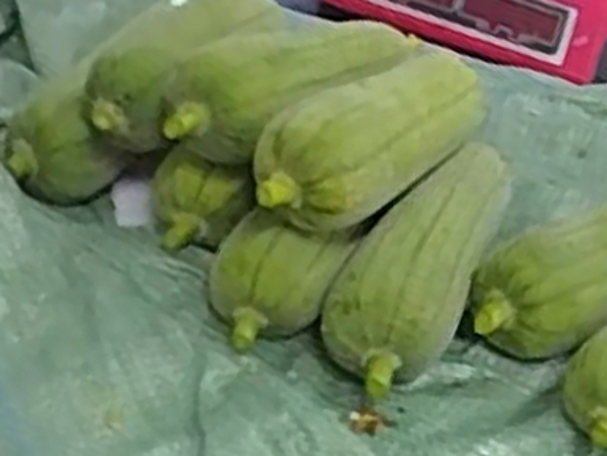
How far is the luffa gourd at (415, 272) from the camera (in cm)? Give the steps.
Endpoints: (500, 153), (348, 371)
Physical size ≈ 14.7 cm
Apparent size = √((500 − 348)² + (371 − 153)²) = 266 px
Focal length ≈ 1120 px
Depth = focal length × physical size / apparent size = 1120 × 14.7 / 266 = 61.9 cm
